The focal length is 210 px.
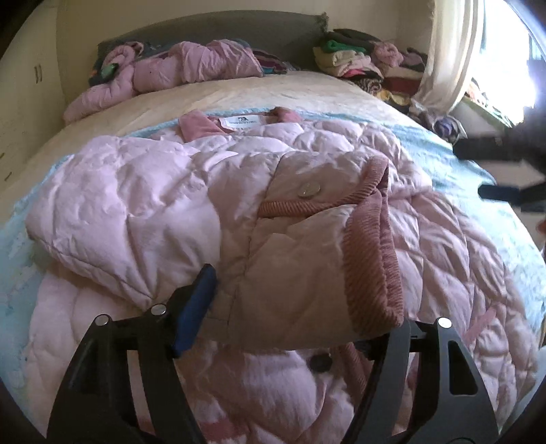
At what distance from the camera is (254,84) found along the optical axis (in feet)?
2.800

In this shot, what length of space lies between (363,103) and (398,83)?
0.995m

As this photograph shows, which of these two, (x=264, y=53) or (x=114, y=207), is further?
(x=264, y=53)

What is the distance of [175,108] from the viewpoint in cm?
57.7

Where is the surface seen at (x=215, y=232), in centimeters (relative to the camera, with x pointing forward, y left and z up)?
(12.3, 3.4, -0.9)

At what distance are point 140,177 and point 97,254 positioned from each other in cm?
7.2

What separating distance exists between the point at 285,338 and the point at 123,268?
0.101 meters

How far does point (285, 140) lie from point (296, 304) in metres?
0.224

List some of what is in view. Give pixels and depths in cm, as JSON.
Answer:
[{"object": "ribbed-cuff sleeve", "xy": [328, 246], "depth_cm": 8.1}]

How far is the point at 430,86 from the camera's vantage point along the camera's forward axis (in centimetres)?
108.7

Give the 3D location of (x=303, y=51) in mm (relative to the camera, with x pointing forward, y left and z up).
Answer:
(1408, -269, 1462)

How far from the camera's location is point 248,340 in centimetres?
8.9

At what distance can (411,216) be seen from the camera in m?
0.198

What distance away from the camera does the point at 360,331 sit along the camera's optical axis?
0.061 metres

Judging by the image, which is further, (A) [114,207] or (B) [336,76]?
(B) [336,76]

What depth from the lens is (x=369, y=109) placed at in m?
0.636

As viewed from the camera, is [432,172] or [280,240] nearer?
[280,240]

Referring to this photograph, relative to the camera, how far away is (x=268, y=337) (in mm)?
82
